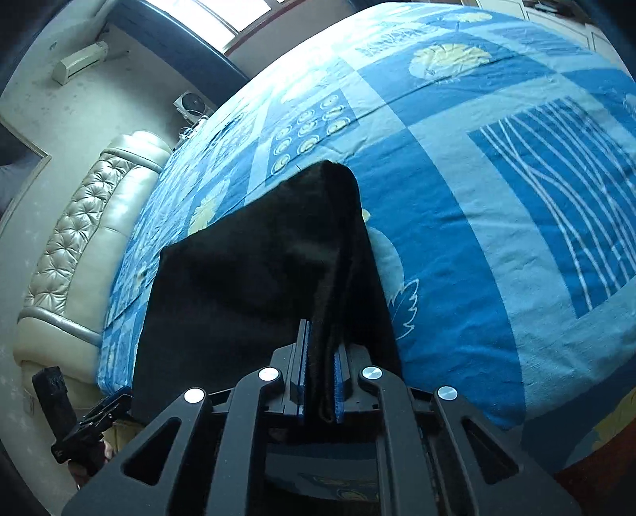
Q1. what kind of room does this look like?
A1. a bedroom

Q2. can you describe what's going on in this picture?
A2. a black gripper is holding the edge of a dark piece of fabric on a bed with a blue patterned cover. a cream tufted headboard is off to the left, and there's a window at the top. another dark device is partly visible at the lower left, with what looks like a hand near it.

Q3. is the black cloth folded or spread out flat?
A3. folded

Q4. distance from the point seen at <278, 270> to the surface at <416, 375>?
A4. 4.2 inches

